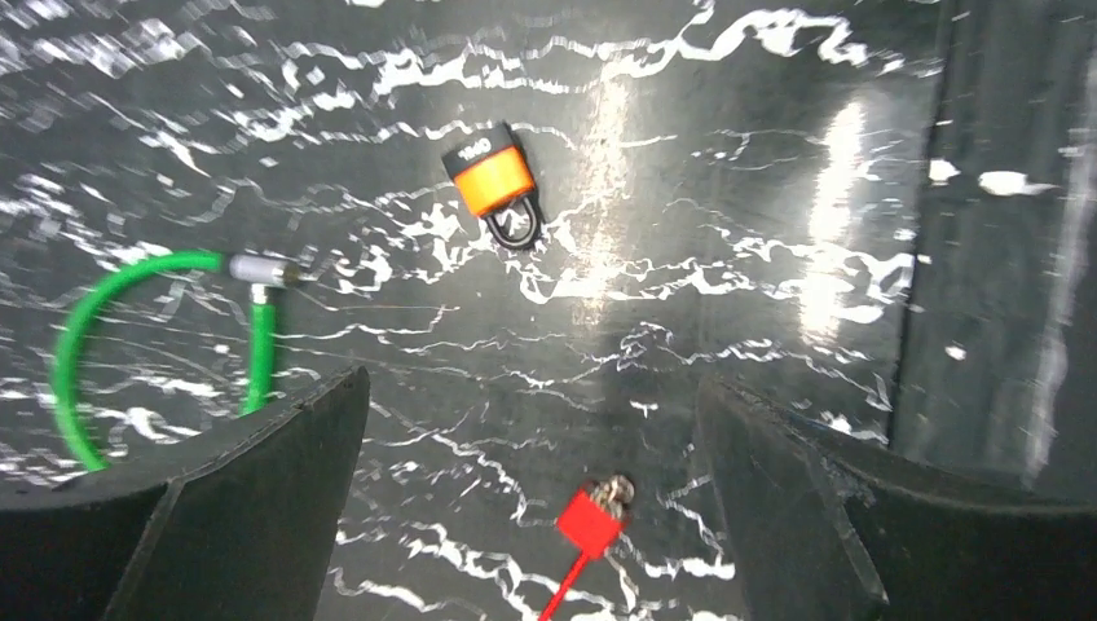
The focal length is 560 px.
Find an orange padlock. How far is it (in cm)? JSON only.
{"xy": [485, 162], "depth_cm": 33.2}
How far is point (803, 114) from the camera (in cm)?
30.7
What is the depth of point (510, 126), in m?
0.351
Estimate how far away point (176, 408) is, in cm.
43.1
